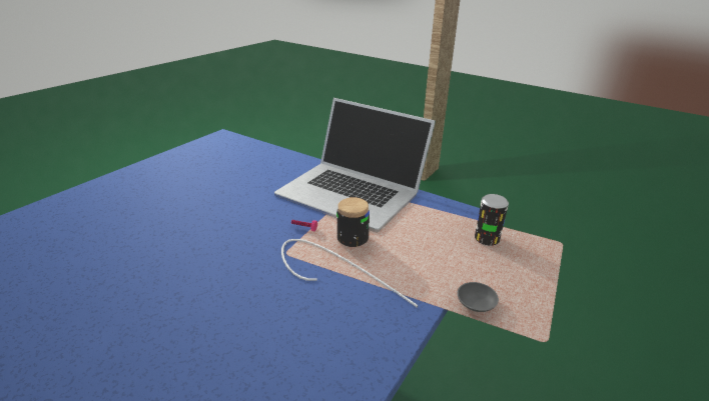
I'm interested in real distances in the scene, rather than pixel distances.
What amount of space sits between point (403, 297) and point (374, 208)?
35.6 cm

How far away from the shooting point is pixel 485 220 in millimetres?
1059

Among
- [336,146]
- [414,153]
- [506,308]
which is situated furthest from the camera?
[336,146]

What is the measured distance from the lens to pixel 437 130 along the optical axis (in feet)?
9.167

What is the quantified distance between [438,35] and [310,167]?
4.562 ft

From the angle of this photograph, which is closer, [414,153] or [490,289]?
[490,289]

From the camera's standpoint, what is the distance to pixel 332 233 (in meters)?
1.136

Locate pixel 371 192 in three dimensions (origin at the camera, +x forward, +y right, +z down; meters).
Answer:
(1.300, 0.050, -0.024)

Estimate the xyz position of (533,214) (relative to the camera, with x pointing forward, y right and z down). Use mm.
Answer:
(2533, 1075, 83)

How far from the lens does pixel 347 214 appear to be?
1035 mm

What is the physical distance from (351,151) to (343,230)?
0.416 meters

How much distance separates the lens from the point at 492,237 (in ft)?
3.524

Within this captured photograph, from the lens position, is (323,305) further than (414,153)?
No

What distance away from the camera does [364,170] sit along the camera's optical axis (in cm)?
138.8

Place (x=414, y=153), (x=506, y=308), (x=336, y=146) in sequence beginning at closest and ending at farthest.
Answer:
1. (x=506, y=308)
2. (x=414, y=153)
3. (x=336, y=146)

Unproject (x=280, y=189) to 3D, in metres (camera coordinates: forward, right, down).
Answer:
(1.310, -0.220, -0.033)

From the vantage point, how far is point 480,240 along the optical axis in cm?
109.3

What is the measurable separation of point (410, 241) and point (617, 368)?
1128mm

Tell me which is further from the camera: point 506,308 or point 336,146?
point 336,146

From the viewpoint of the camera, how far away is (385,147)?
1346mm

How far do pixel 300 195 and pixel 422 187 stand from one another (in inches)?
64.48

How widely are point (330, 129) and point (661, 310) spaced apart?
1680 mm

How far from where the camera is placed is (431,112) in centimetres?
263.8
